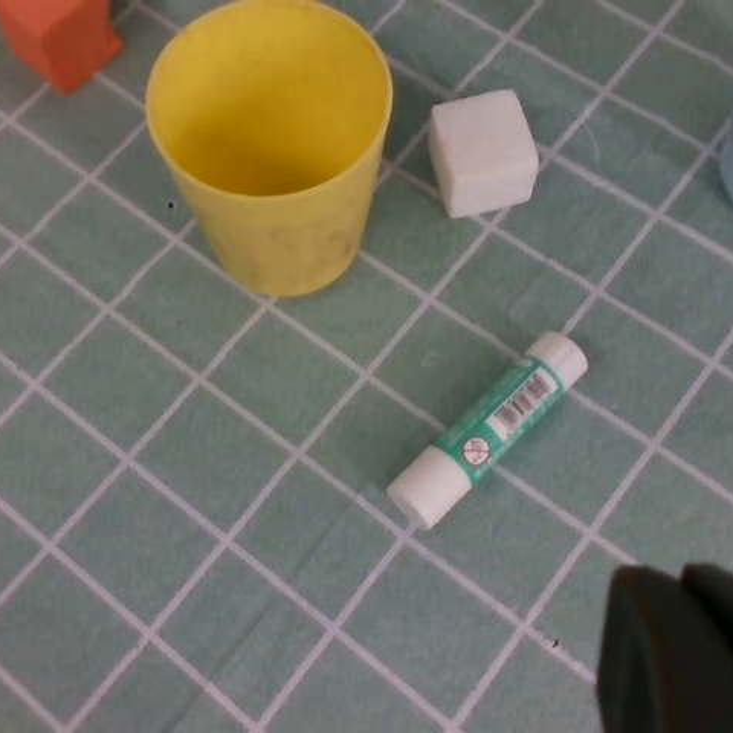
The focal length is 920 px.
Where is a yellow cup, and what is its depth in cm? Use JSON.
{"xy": [271, 138], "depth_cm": 39.2}
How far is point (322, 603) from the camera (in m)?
0.354
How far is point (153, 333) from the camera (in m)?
0.400
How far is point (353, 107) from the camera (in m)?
0.358
